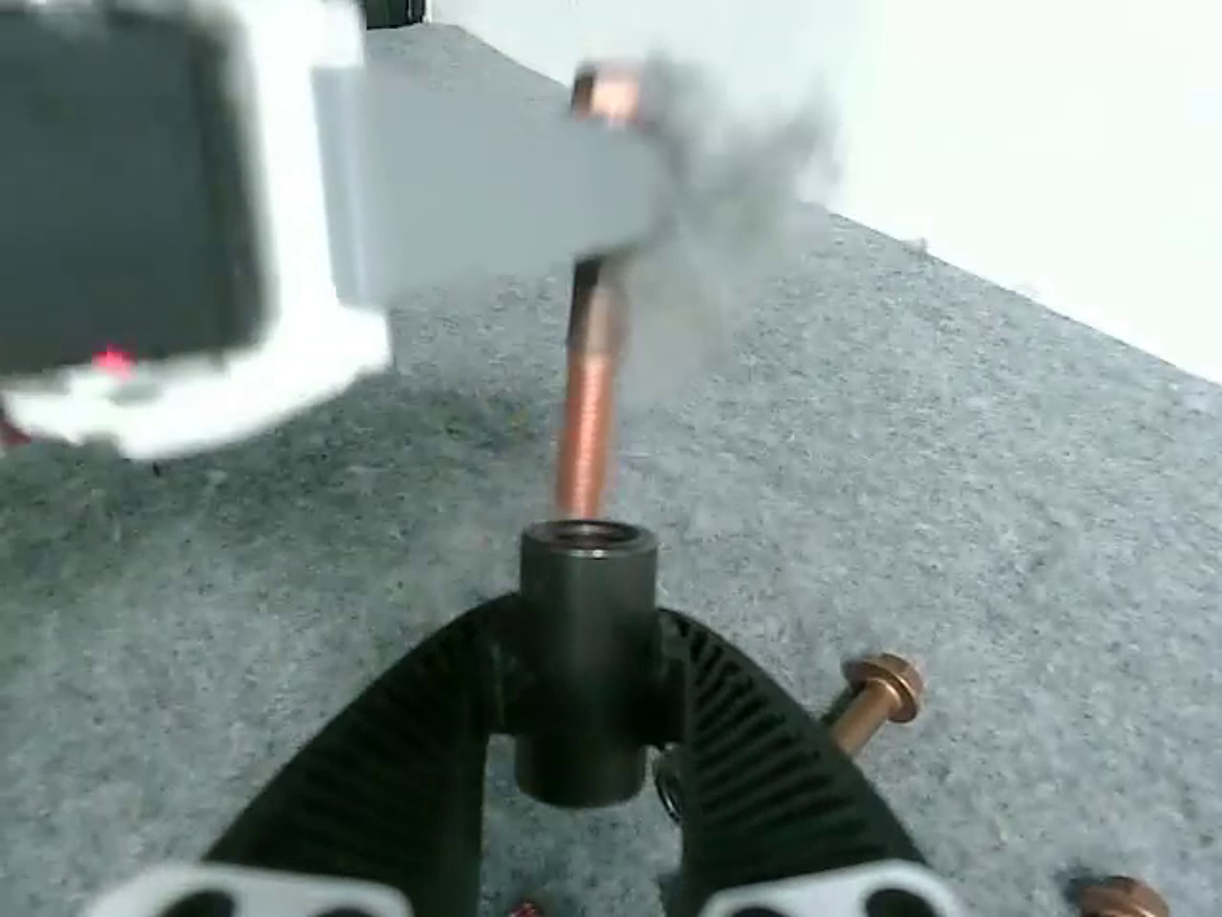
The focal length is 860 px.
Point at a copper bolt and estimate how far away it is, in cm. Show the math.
Location: (888, 686)
Opposite edges: (838, 717), (915, 670)
Span in pixels = sqrt((915 - 838)^2 + (717 - 670)^2) = 90 px
Physical span ≈ 2.4 cm
Depth = focal length * physical span / span in pixels = 860 * 2.4 / 90 = 22.9 cm
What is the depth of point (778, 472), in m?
0.304
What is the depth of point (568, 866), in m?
0.191
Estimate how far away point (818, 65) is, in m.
0.454
